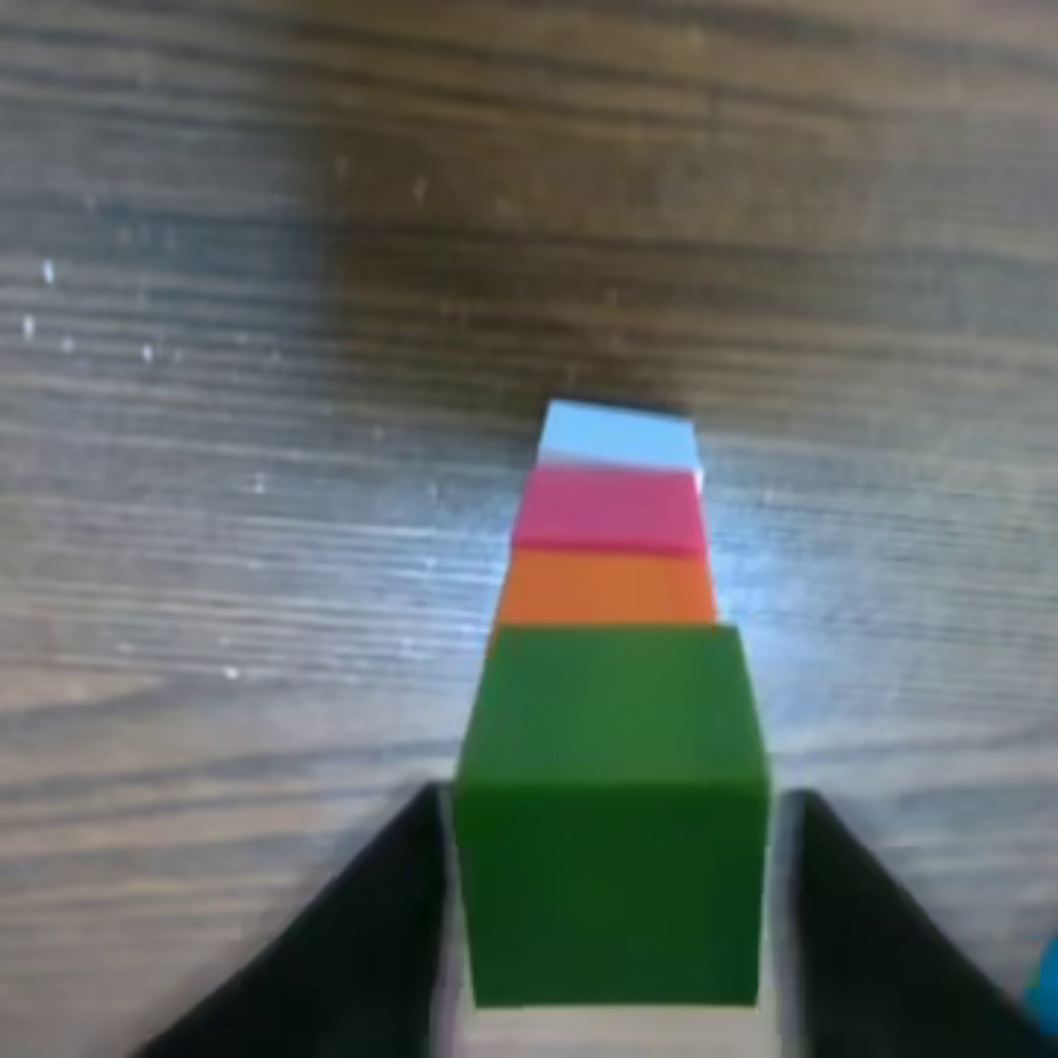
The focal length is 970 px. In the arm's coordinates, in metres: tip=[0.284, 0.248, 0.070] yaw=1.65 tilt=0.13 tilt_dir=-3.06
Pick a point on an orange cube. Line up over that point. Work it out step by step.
Orange cube: pixel (606, 586)
Where the gripper would land: (615, 834)
Error right in the picture ≈ -0.001 m
Error up in the picture ≈ 0.019 m
Picture right, in the arm's axes = (cos(yaw), sin(yaw)) = (cos(1.65), sin(1.65)) = (-0.079, 0.997)
Picture up, in the arm's axes = (-sin(yaw), cos(yaw)) = (-0.997, -0.079)
Move = error right * picture right + error up * picture up = -0.001 * (-0.079, 0.997) + 0.019 * (-0.997, -0.079) = (-0.019, -0.002) m
Goal = tip + move = (0.284, 0.248) + (-0.019, -0.002) = (0.265, 0.246) m
Length of the move = sqrt((-0.019)^2 + (-0.002)^2) = 0.019 m
Lined up before the move (within 0.02 m)? 0.019 < 0.02, so yes
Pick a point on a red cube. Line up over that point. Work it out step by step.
Red cube: pixel (612, 504)
Where the gripper would land: (615, 834)
Error right in the picture ≈ -0.001 m
Error up in the picture ≈ 0.020 m
Picture right, in the arm's axes = (cos(yaw), sin(yaw)) = (cos(1.65), sin(1.65)) = (-0.079, 0.997)
Picture up, in the arm's axes = (-sin(yaw), cos(yaw)) = (-0.997, -0.079)
Move = error right * picture right + error up * picture up = -0.001 * (-0.079, 0.997) + 0.020 * (-0.997, -0.079) = (-0.020, -0.003) m
Goal = tip + move = (0.284, 0.248) + (-0.020, -0.003) = (0.264, 0.245) m
Length of the move = sqrt((-0.020)^2 + (-0.003)^2) = 0.02022 m
Lined up before the move (within 0.02 m)? 0.02022 >= 0.02, so no
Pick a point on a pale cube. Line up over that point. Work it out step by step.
Pale cube: pixel (621, 439)
Where the gripper would land: (615, 834)
Error right in the picture ≈ 0.000 m
Error up in the picture ≈ 0.023 m
Picture right, in the arm's axes = (cos(yaw), sin(yaw)) = (cos(1.65), sin(1.65)) = (-0.079, 0.997)
Picture up, in the arm's axes = (-sin(yaw), cos(yaw)) = (-0.997, -0.079)
Move = error right * picture right + error up * picture up = 0.000 * (-0.079, 0.997) + 0.023 * (-0.997, -0.079) = (-0.023, -0.002) m
Goal = tip + move = (0.284, 0.248) + (-0.023, -0.002) = (0.261, 0.246) m
Length of the move = sqrt((-0.023)^2 + (-0.002)^2) = 0.023 m
Lined up before the move (within 0.02 m)? 0.023 >= 0.02, so no
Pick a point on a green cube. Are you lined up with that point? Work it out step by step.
Green cube: pixel (612, 800)
Where the gripper would land: (615, 834)
Error right in the picture ≈ 0.000 m
Error up in the picture ≈ 0.015 m
Picture right, in the arm's axes = (cos(yaw), sin(yaw)) = (cos(1.65), sin(1.65)) = (-0.079, 0.997)
Picture up, in the arm's axes = (-sin(yaw), cos(yaw)) = (-0.997, -0.079)
Move = error right * picture right + error up * picture up = 0.000 * (-0.079, 0.997) + 0.015 * (-0.997, -0.079) = (-0.015, -0.001) m
Goal = tip + move = (0.284, 0.248) + (-0.015, -0.001) = (0.269, 0.247) m
Length of the move = sqrt((-0.015)^2 + (-0.001)^2) = 0.015 m
Lined up (within 0.02 m)? 0.015 < 0.02, so yes
